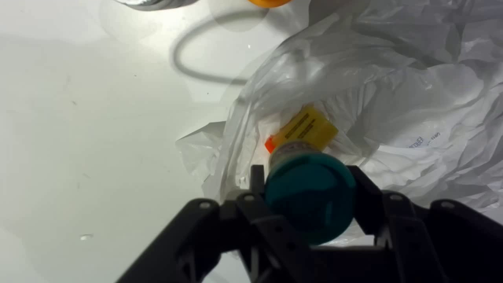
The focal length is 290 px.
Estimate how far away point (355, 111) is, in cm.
21.2
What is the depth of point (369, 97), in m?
0.21
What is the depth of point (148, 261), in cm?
8.7
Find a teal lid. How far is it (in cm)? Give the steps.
Pixel: (309, 183)
Opposite edges: (281, 164), (349, 224)
Apparent size = sqrt((349 - 281)**2 + (224 - 164)**2) = 91 px
Real size ~ 4.6 cm
Distance = focal length * real size / apparent size = 290 * 4.6 / 91 = 14.7 cm
